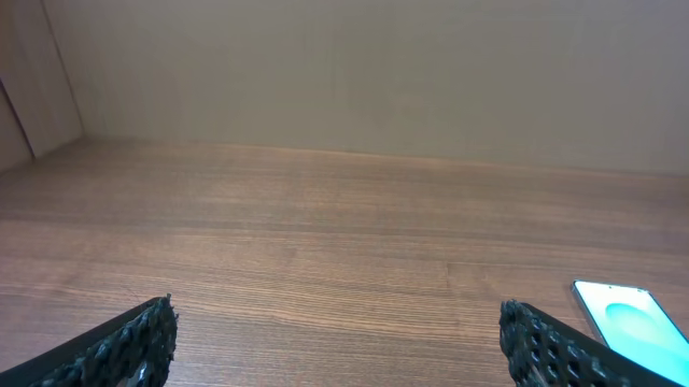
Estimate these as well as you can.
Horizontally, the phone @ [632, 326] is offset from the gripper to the right.
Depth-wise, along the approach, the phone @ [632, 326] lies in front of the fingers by 0.152 m.
